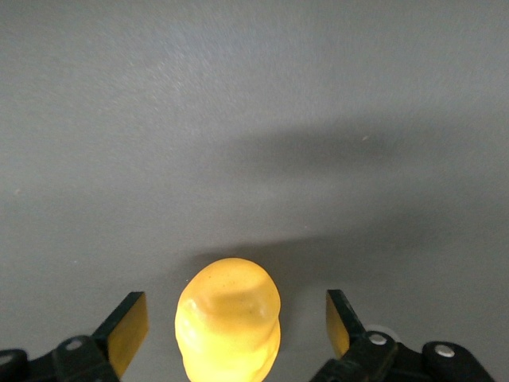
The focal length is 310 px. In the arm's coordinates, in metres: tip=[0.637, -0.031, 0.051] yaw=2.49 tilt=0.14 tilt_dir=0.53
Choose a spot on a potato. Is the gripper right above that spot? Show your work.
Potato: at (230, 318)
Spot straight below the gripper: (239, 301)
Offset right in the image ~ -0.005 m
Offset up in the image ~ -0.008 m
Image right, in the arm's axes = (cos(yaw), sin(yaw)) = (cos(2.49), sin(2.49)) = (-0.795, 0.606)
Image up, in the arm's axes = (-sin(yaw), cos(yaw)) = (-0.606, -0.795)
Move = offset right * image right + offset up * image up = -0.005 * (-0.795, 0.606) + (-0.008) * (-0.606, -0.795) = (0.009, 0.003) m
Target = tip + move = (0.637, -0.031) + (0.009, 0.003) = (0.646, -0.028) m
Length of the move = sqrt(0.009**2 + 0.003**2) = 0.009 m
Lined up (within 0.02 m)? 0.009 < 0.02, so yes
